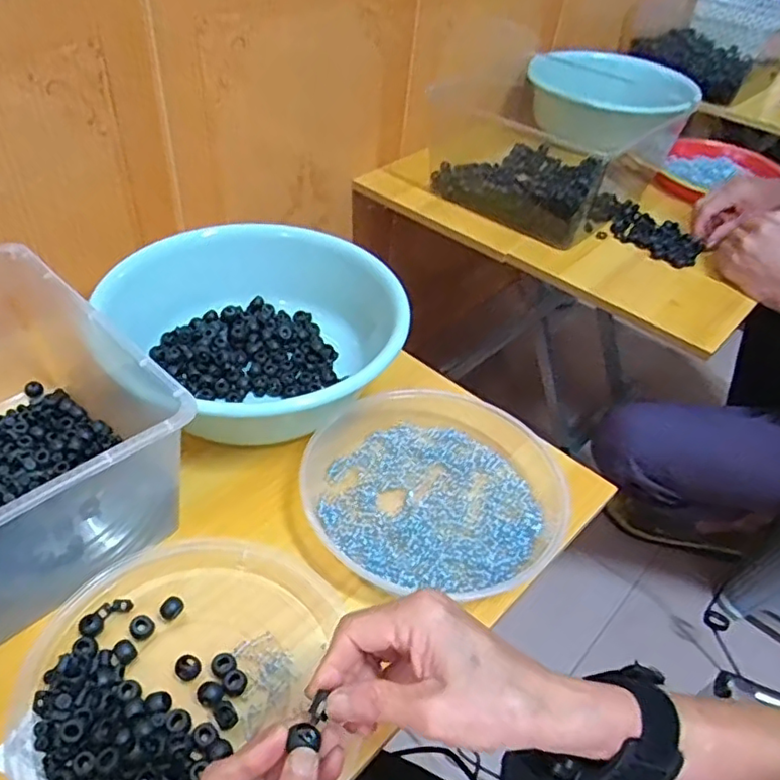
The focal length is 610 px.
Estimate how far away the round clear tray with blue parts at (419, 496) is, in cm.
55.3
